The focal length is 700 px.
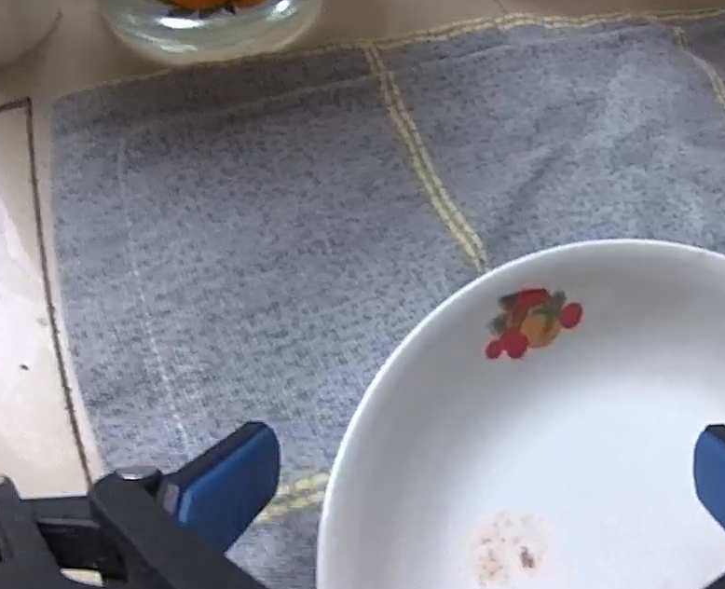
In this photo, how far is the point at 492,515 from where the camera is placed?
0.171 meters

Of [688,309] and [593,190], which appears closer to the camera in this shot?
[688,309]

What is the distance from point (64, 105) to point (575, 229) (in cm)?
18.8

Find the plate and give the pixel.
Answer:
[618,434]

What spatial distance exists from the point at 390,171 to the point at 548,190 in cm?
5.6

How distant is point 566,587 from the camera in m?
0.164

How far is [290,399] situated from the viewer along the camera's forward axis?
0.188 m

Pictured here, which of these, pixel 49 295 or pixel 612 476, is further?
pixel 49 295

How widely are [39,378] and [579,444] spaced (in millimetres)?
154

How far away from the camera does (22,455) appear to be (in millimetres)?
174

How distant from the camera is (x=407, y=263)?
8.40 inches

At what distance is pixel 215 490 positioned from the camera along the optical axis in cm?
11.1

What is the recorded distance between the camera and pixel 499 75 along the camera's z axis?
25.8 centimetres

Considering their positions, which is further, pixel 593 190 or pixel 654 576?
pixel 593 190

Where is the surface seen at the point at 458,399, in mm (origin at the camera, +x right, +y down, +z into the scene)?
(24, 27, 174)

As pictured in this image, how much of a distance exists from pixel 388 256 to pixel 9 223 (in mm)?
127

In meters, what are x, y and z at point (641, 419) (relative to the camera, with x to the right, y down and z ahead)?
(0.080, 0.037, 0.188)

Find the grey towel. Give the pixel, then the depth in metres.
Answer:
[273, 201], 0.220 metres

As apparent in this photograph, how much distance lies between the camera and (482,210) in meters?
0.226
